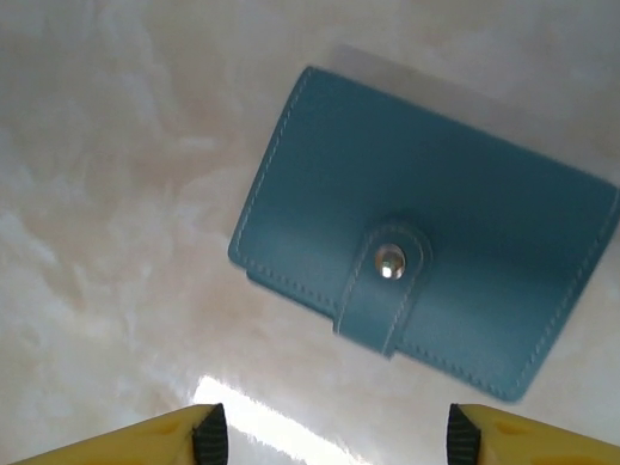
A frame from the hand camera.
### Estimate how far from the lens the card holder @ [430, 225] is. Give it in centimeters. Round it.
I'd estimate 14cm.

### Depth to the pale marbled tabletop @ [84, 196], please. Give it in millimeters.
About 201mm.

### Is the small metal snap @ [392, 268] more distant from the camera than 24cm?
No

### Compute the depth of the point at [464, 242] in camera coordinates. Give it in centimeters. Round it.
It's roughly 13cm from the lens.

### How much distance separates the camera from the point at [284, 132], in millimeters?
About 151mm.

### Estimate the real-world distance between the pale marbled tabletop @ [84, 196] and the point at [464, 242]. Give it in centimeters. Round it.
Close to 16cm.

